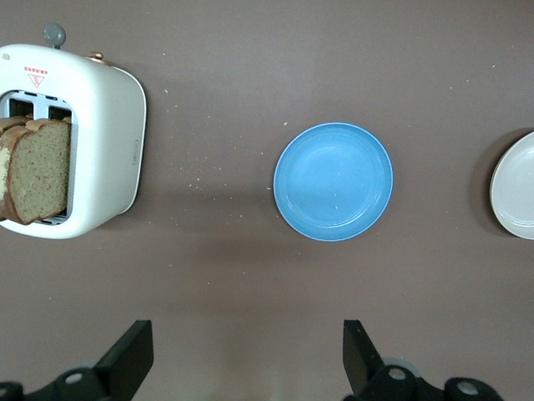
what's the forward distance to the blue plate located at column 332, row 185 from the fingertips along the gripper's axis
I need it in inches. 15.4 inches
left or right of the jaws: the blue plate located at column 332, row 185 Right
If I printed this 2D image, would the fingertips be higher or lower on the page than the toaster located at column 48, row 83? Lower
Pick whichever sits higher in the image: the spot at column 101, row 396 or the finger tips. The finger tips
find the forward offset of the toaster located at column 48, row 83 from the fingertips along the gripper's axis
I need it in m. 0.205 meters
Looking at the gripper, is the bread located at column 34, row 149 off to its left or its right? Left
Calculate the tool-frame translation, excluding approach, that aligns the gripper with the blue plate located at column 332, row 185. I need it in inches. Right 4.6 inches, up 2.3 inches
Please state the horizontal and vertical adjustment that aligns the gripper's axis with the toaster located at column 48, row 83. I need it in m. Left 0.234 meters, up 0.178 meters
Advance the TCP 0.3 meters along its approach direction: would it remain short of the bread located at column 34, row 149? No
